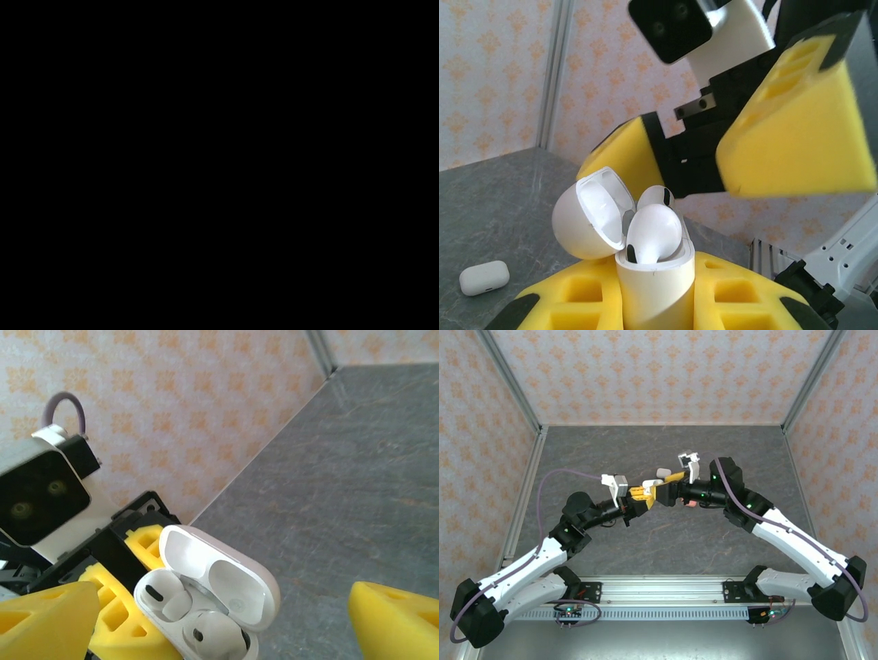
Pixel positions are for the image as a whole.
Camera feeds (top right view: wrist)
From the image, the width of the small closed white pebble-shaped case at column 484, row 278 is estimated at 4.2 centimeters.
